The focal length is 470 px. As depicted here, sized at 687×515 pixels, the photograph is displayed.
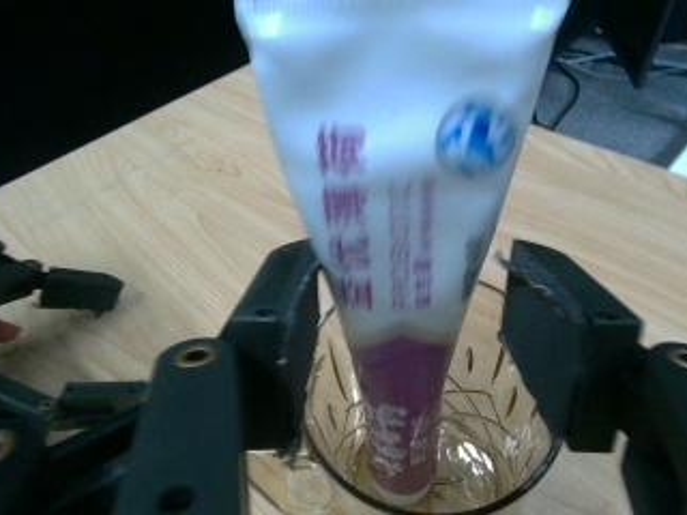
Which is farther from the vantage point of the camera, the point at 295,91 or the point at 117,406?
the point at 117,406

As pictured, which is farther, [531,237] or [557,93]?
[557,93]

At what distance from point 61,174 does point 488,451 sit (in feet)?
1.337

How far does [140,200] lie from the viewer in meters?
0.378

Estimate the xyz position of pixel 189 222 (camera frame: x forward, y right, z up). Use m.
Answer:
(0.353, -0.114, 0.026)

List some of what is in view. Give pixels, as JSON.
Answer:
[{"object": "amber glass cup", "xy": [512, 473]}]

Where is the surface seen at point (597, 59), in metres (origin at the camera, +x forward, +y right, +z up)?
(1.714, 0.967, 0.755)

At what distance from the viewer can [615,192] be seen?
0.319m

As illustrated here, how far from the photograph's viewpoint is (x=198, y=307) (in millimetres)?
295

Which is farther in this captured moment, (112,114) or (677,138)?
(677,138)

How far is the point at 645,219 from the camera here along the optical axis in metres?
0.298

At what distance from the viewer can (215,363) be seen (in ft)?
0.223

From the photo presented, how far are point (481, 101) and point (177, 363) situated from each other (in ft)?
0.183

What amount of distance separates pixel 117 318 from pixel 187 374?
0.260m

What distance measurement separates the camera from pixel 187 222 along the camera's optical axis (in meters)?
0.354

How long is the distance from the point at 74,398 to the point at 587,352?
0.705ft

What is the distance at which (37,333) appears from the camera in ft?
0.968

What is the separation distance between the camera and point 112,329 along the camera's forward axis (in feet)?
0.957
